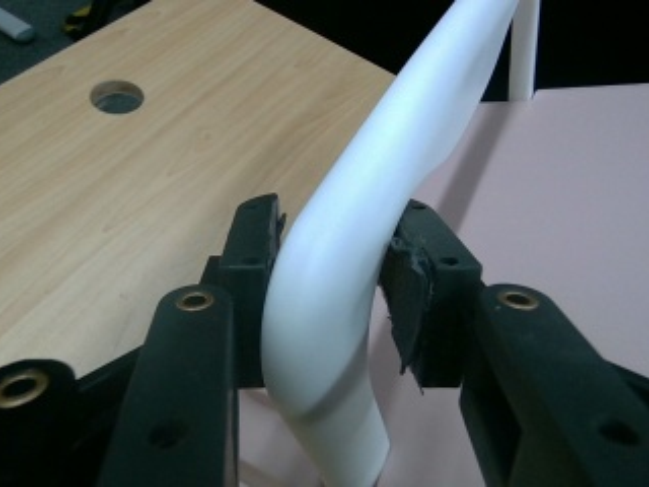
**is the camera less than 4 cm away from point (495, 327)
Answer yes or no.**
No

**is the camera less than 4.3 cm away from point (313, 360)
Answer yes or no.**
No

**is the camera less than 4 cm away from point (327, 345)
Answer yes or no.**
No

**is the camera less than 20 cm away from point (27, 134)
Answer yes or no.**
No

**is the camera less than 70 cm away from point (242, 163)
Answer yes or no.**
Yes

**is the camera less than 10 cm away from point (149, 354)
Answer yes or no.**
Yes

